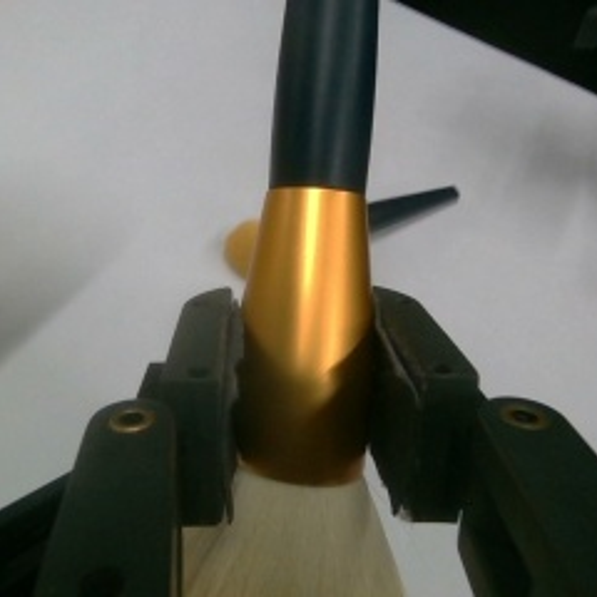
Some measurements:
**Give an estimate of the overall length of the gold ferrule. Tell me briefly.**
Probably 44 mm.

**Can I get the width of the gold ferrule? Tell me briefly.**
I'd estimate 20 mm.

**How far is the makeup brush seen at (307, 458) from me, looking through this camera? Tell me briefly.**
Estimated at 81 mm.

